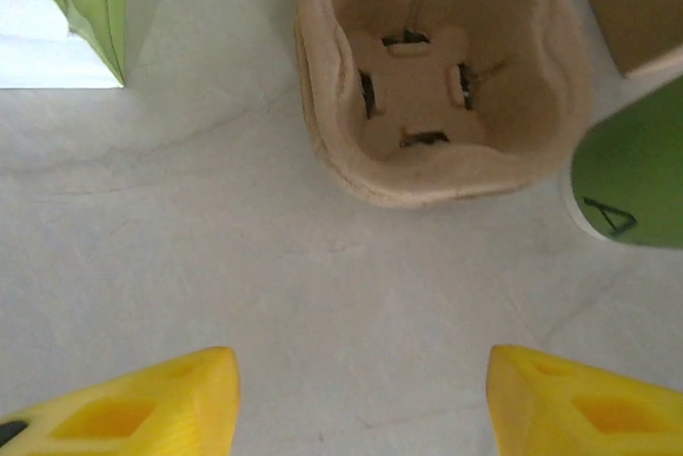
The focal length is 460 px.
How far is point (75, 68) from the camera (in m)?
0.18
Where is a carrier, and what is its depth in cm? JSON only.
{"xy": [442, 90], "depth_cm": 20.6}
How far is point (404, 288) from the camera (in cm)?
21.7
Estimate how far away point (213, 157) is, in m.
0.21
